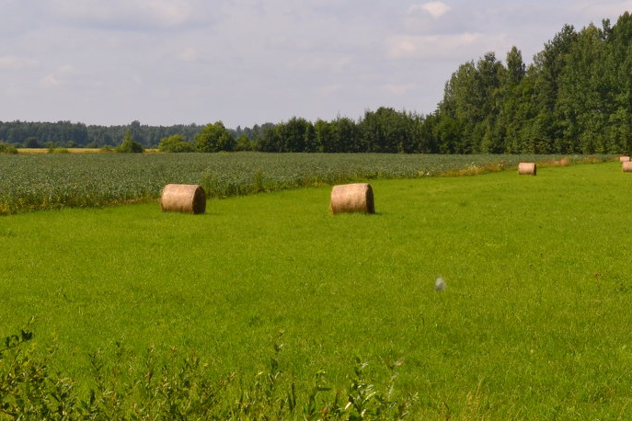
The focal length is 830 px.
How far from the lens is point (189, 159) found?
3105 inches

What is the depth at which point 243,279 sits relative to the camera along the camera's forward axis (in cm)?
1653

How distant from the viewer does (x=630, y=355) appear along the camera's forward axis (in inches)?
423

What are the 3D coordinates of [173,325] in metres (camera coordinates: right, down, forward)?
(-2.14, 1.74, 12.71)

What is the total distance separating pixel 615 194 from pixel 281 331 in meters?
32.4

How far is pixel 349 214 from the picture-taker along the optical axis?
28.2 meters

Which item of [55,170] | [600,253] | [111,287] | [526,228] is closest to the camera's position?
[111,287]

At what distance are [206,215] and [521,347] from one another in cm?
1915

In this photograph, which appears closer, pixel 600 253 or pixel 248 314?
pixel 248 314

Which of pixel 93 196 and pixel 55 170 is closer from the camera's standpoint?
pixel 93 196

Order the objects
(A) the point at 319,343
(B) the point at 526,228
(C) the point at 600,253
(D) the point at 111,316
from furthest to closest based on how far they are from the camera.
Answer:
(B) the point at 526,228, (C) the point at 600,253, (D) the point at 111,316, (A) the point at 319,343

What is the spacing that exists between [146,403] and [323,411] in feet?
5.25

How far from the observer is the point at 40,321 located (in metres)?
13.2

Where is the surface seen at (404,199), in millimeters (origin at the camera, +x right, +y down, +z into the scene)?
(3779, -487, 35315)

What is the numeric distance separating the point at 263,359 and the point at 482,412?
3146 mm

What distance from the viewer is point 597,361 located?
10590 mm

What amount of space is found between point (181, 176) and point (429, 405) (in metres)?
38.2

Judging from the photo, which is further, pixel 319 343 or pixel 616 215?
pixel 616 215

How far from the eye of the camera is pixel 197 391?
6.35m

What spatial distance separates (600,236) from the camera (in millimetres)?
22057

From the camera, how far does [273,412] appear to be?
6.70m

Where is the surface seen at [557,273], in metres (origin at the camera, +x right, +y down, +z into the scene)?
(4.96, 1.30, 16.75)

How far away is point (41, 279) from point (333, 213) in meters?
13.2
